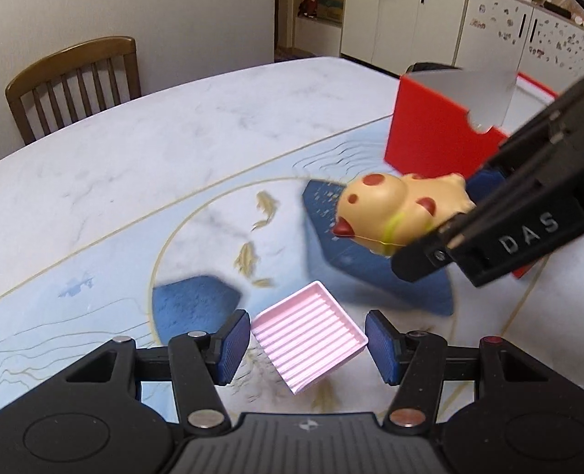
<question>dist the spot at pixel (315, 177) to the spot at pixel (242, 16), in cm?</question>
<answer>101.1</answer>
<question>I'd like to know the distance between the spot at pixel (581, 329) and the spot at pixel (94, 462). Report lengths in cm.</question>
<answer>33.9</answer>
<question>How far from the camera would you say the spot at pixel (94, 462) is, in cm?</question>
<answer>4.1</answer>
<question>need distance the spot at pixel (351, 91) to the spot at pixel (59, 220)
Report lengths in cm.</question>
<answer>47.9</answer>
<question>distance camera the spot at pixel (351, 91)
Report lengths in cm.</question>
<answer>53.8</answer>
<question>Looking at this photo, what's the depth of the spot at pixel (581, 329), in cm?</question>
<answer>21.2</answer>
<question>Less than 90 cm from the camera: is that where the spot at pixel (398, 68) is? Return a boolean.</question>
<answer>False</answer>
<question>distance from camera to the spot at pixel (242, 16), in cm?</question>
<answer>102.9</answer>
